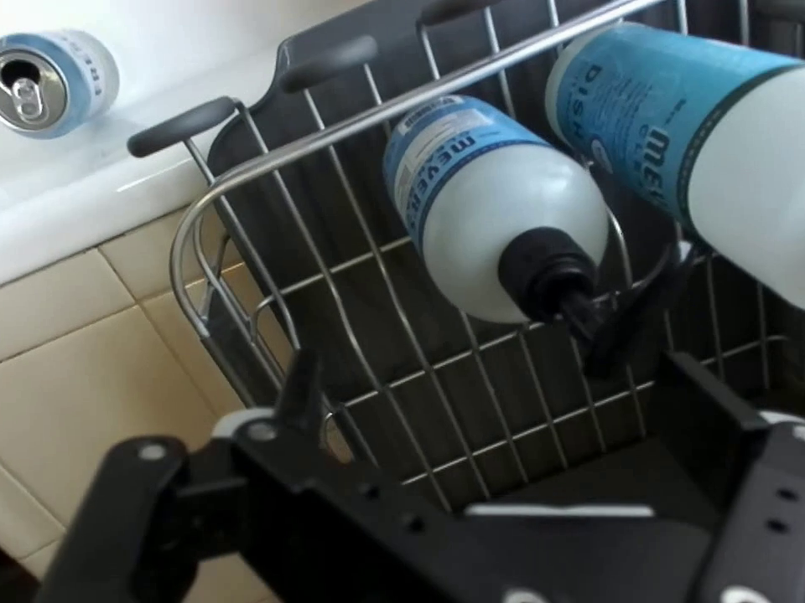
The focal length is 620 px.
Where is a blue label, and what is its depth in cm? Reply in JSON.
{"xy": [653, 82], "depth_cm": 22.9}
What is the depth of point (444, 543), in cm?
7.9
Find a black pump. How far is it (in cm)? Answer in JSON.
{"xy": [545, 265], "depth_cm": 18.6}
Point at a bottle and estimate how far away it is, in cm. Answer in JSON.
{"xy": [746, 135], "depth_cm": 18.3}
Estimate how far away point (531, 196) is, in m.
0.205
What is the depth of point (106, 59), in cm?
47.3
